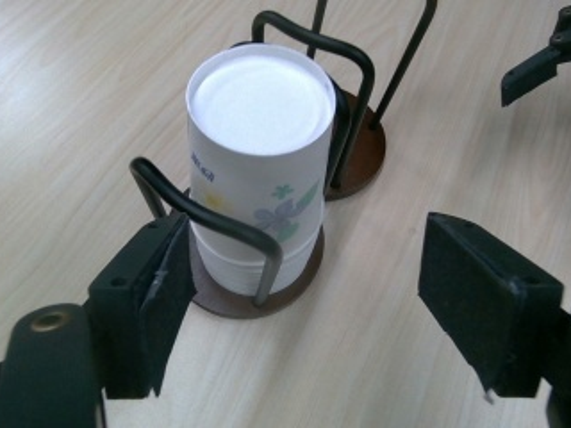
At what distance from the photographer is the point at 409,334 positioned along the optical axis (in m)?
0.25

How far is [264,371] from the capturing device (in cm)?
23.1

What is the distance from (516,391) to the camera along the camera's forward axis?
7.5 cm

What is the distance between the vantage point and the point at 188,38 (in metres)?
0.35

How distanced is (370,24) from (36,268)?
359 mm

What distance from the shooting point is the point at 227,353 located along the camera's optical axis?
23.3 centimetres

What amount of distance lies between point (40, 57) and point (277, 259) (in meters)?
0.32

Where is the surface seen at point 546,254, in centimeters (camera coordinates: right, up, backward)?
(18.8, -2.9, -28.5)

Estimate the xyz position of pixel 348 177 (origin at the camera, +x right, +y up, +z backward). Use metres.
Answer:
(0.046, 0.027, -0.286)

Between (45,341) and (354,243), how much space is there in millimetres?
232

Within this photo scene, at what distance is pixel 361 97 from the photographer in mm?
200

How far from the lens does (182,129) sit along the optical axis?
305 millimetres

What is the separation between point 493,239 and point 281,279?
14.7 cm

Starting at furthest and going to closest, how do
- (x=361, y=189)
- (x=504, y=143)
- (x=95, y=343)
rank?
(x=504, y=143), (x=361, y=189), (x=95, y=343)

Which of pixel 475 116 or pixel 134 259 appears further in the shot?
pixel 475 116

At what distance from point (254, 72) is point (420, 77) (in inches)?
10.09

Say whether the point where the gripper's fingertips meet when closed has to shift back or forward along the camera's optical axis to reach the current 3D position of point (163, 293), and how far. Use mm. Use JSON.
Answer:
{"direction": "back", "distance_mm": 36}

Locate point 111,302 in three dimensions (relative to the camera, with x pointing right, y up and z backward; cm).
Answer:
(-3.0, -1.5, -6.6)

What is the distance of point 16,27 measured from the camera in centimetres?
34.0

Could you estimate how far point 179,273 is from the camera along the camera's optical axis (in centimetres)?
8.8

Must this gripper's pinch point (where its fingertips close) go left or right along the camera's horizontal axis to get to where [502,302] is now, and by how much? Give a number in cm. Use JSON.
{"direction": "right", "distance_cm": 3.5}

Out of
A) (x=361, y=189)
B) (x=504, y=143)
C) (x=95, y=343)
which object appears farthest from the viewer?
(x=504, y=143)

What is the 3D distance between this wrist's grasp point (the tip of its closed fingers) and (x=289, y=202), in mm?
43

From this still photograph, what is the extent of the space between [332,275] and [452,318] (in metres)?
0.17

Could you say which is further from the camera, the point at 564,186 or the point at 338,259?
the point at 564,186

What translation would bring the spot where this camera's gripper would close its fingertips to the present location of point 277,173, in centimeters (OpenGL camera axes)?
(-0.8, 2.2, -2.3)

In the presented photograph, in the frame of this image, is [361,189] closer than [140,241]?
No
